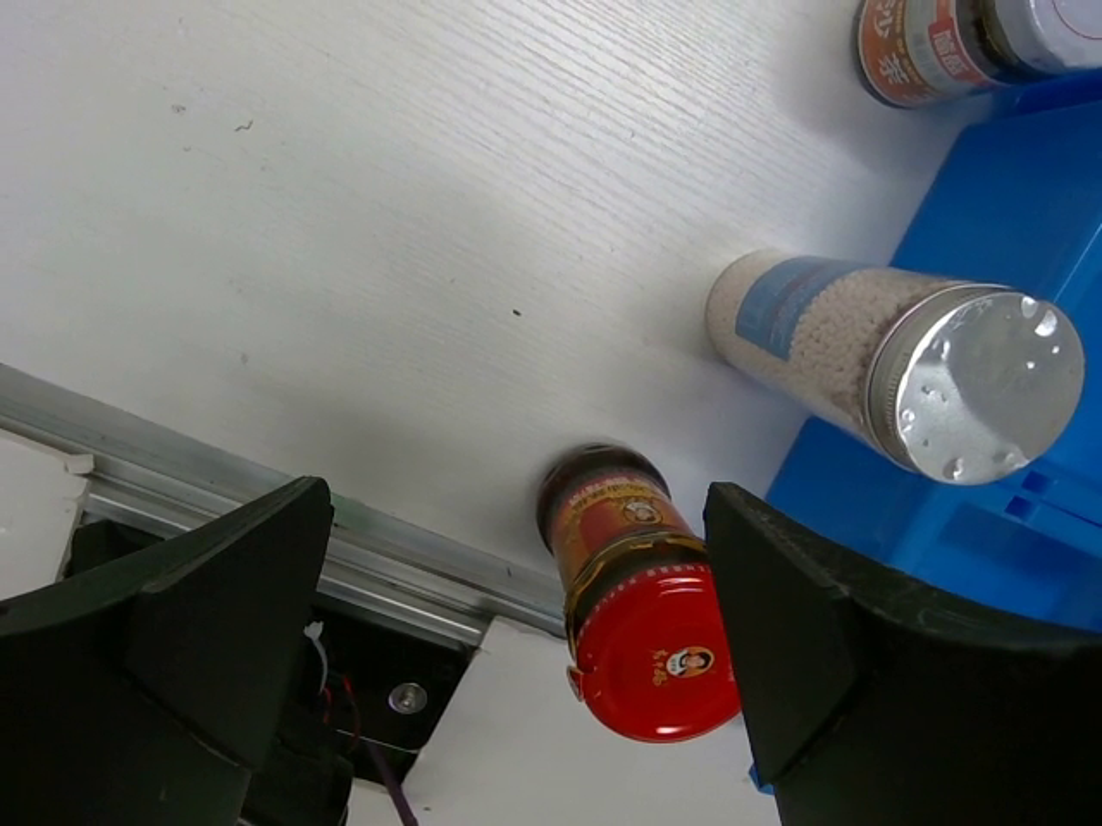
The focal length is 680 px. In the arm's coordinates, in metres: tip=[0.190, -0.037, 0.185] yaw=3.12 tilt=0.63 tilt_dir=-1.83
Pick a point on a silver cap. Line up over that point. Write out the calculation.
Silver cap: at (977, 370)
Where the gripper would land: (468, 354)
Gap right in the picture: about 0.132 m
Gap up in the picture: about 0.020 m (measured in the arm's xy plane; from this camera angle, the point appears below the landing spot)
Picture right, in the arm's axes = (cos(yaw), sin(yaw)) = (cos(3.12), sin(3.12)) = (-1.000, 0.022)
Picture up, in the arm's axes = (-sin(yaw), cos(yaw)) = (-0.022, -1.000)
Move = gap right * picture right + gap up * picture up = 0.132 * (-1.000, 0.022) + 0.020 * (-0.022, -1.000) = (-0.132, -0.017) m
New position = tip + move = (0.190, -0.037) + (-0.132, -0.017) = (0.058, -0.054) m
Length of the move = sqrt((-0.132)^2 + (-0.017)^2) = 0.133 m
Already lined up (within 0.02 m)? 0.133 >= 0.02, so no
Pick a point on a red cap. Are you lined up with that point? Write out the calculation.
Red cap: at (651, 675)
Where the gripper would land: (468, 354)
Gap right in the picture: about 0.050 m
Gap up in the picture: about -0.083 m
Picture right, in the arm's axes = (cos(yaw), sin(yaw)) = (cos(3.12), sin(3.12)) = (-1.000, 0.022)
Picture up, in the arm's axes = (-sin(yaw), cos(yaw)) = (-0.022, -1.000)
Move = gap right * picture right + gap up * picture up = 0.050 * (-1.000, 0.022) + (-0.083) * (-0.022, -1.000) = (-0.048, 0.084) m
New position = tip + move = (0.190, -0.037) + (-0.048, 0.084) = (0.142, 0.047) m
Length of the move = sqrt((-0.048)^2 + 0.084^2) = 0.097 m
Lined up (within 0.02 m)? 0.097 >= 0.02, so no
